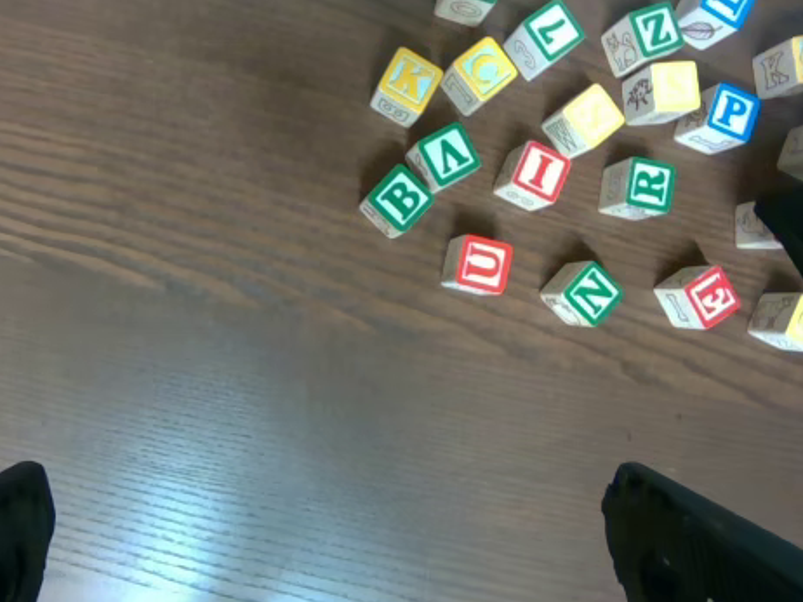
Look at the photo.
Query: The gripper should point straight at the cube at 546,37. How far must it move in each in-plane direction?
Result: right 134 mm, then up 64 mm
Query: What lateral correction lines the TCP up with the block at 793,322?
Result: right 295 mm
Query: Give the along-axis distance from the fingertip plane to the cube at 546,37.
Result: roughly 302 mm
Query: Please estimate how far the block at 793,322 lies ahead of the gripper tips along its pointing axis.
Result: roughly 238 mm
